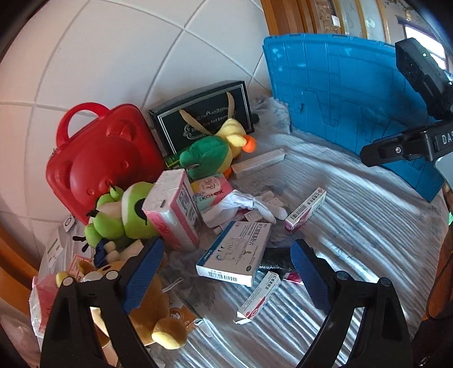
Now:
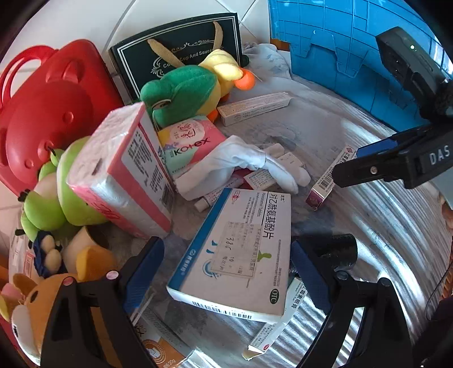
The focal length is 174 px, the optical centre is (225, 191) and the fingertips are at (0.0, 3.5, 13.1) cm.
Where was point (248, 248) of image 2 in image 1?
[239, 249]
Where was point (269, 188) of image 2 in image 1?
[259, 220]
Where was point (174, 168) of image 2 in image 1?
[201, 207]
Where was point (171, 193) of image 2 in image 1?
[199, 223]
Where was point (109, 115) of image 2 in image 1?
[162, 173]
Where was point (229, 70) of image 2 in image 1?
[236, 139]
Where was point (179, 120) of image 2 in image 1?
[205, 176]
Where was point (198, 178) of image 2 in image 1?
[215, 214]
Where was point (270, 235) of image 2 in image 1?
[252, 243]
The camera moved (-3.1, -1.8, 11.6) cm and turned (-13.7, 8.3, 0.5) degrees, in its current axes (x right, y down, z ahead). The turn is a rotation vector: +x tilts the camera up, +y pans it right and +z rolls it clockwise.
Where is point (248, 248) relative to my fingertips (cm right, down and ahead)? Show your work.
Same point in image 1: (239, 249)
Lens distortion: too large to triangulate
Depth ≈ 11.4 cm
Right of the camera ≈ 1.6 cm
Down from the camera ≈ 3.9 cm
Offset = (right, down, depth) - fingertips = (1.6, 3.9, 11.4) - (0.0, 3.5, 13.1) = (1.6, 0.4, -1.7) cm
Would closing now pinch that exact spot? yes
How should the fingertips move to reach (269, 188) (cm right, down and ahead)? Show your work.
Same point in image 1: (259, 220)
Lens distortion: small
Corrected for the turn = (259, 220) rotated by (13.7, -8.3, -0.5) degrees = (233, 178)
Shift in x = 233 - 269 = -36 px
Pixels from centre = 233 - 225 = 8 px
Depth = (focal length × move right - pixels from centre × move ahead) / shift = (174 × (-3.1) - 8 × 11.6) / (-36) = (-539.4 - 92.8) / (-36) = -632.2 / (-36) = 17.6 cm
Right of the camera = (x - centre x) × depth / focal length = (269 - 225) × 17.6 / 174 = 4.5 cm
Down from the camera = (y - centre y) × depth / focal length = (188 - 191) × 17.6 / 174 = -0.3 cm
Offset = (right, down, depth) - fingertips = (4.5, -0.3, 17.6) - (0.0, 3.5, 13.1) = (4.5, -3.8, 4.5) cm
Would closing now pinch that exact spot? no
